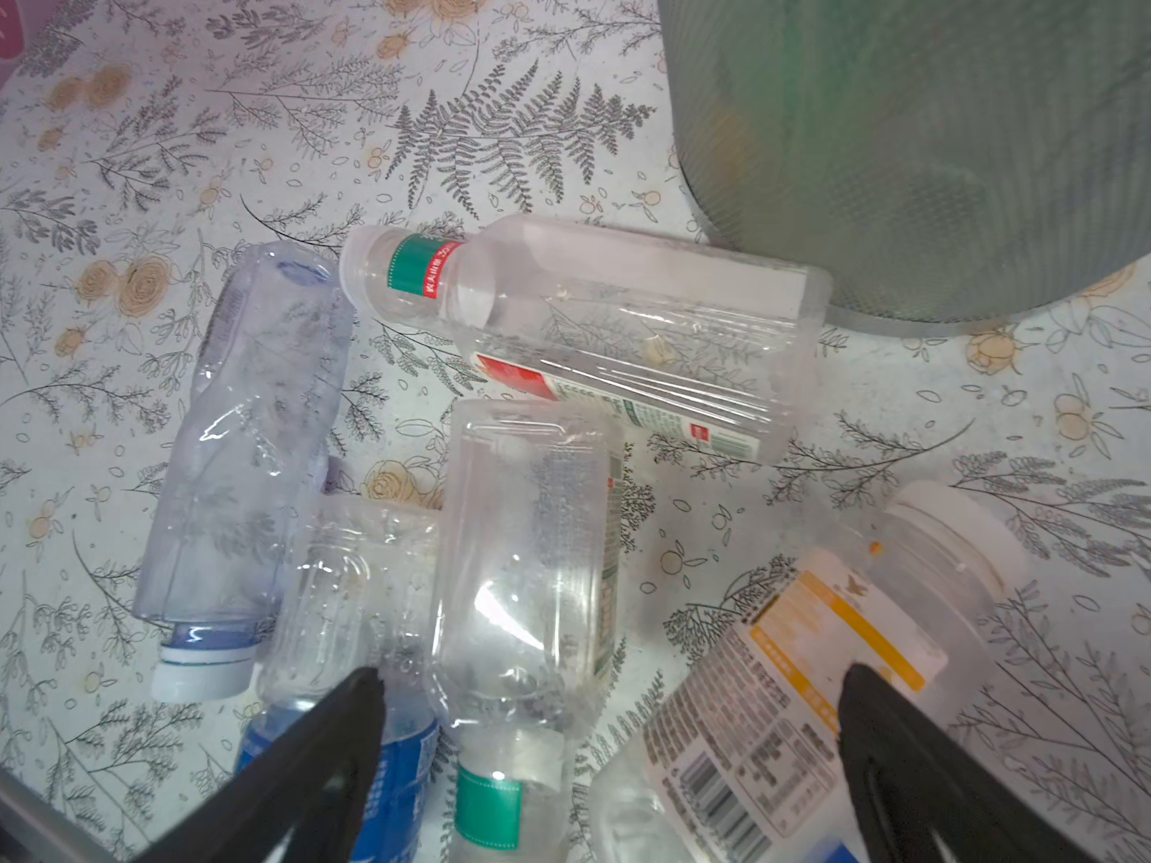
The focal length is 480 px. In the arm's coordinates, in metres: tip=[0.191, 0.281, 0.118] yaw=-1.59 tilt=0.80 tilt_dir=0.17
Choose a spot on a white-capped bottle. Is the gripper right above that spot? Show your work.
White-capped bottle: pixel (671, 331)
Going straight down, the gripper lands at: (665, 645)
Offset right in the picture: about 0.011 m
Offset up in the picture: about 0.101 m
Picture right, in the arm's axes = (cos(yaw), sin(yaw)) = (cos(-1.59), sin(-1.59)) = (-0.019, -1.000)
Picture up, in the arm's axes = (-sin(yaw), cos(yaw)) = (1.000, -0.019)
Move = offset right * picture right + offset up * picture up = 0.011 * (-0.019, -1.000) + 0.101 * (1.000, -0.019) = (0.101, -0.013) m
Target = tip + move = (0.191, 0.281) + (0.101, -0.013) = (0.292, 0.268) m
Length of the move = sqrt(0.101^2 + (-0.013)^2) = 0.102 m
Lined up (within 0.02 m)? 0.102 >= 0.02, so no
